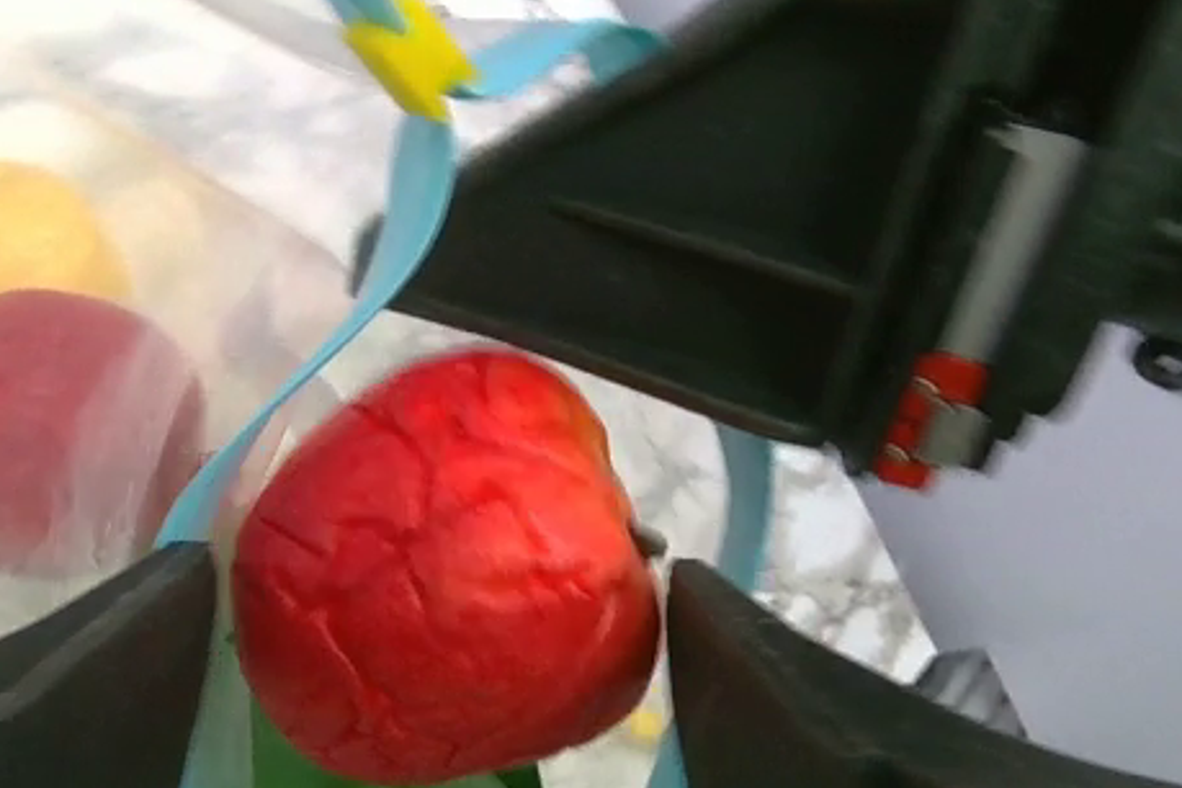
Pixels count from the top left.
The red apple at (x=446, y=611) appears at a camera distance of 13 cm.
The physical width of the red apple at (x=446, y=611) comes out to 6 cm.
